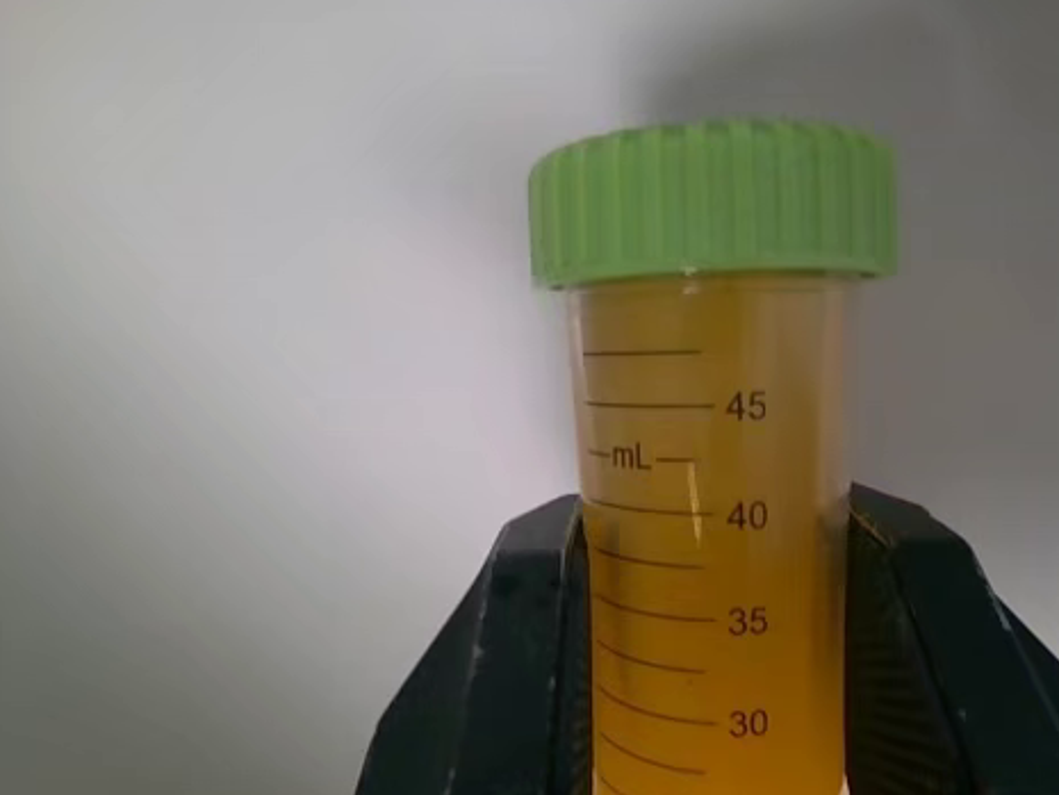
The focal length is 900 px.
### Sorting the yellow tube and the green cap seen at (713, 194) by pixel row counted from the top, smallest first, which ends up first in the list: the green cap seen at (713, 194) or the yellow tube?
the green cap

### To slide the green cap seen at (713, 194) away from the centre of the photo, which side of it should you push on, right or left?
left

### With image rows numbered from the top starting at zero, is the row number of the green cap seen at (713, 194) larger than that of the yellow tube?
no

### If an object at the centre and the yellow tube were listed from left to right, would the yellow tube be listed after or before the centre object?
after

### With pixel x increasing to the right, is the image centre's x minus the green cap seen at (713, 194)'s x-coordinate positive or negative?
negative

